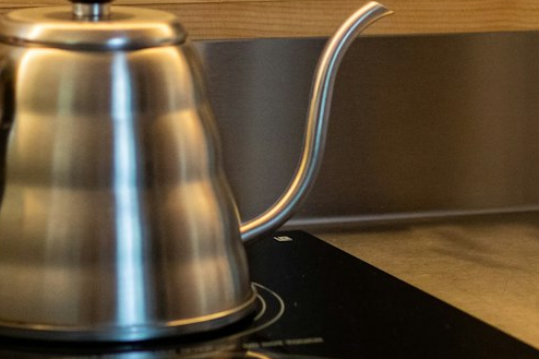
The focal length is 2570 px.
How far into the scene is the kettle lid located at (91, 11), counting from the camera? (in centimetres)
112.4cm
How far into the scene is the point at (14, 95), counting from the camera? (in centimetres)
110.4cm
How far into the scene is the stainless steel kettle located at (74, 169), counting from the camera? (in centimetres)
108.7cm
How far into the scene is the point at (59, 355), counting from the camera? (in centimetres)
108.9cm
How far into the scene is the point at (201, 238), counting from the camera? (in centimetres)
110.7cm
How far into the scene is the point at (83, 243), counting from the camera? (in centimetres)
108.5cm
